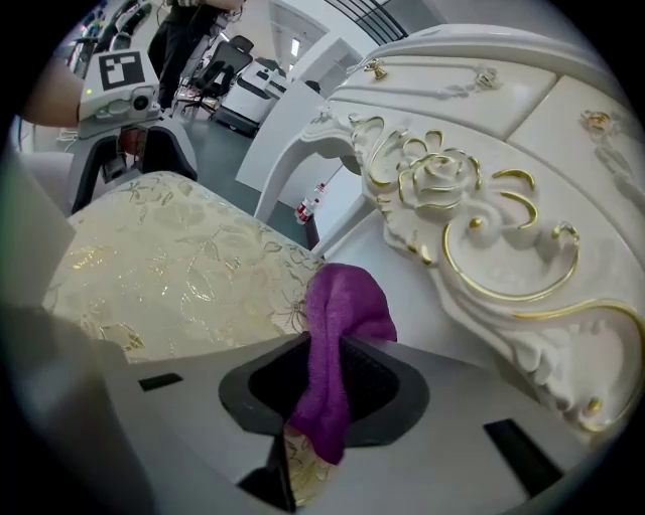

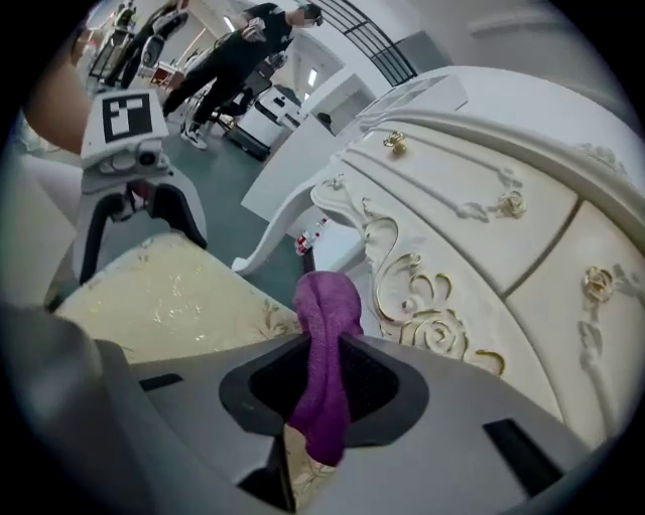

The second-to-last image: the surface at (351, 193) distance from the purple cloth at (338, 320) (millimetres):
835
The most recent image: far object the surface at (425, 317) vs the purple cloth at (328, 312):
purple cloth at (328, 312)
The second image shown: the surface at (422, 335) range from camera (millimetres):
78
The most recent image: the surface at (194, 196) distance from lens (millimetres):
146
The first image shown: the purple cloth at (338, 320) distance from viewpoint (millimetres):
109
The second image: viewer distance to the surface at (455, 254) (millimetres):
93
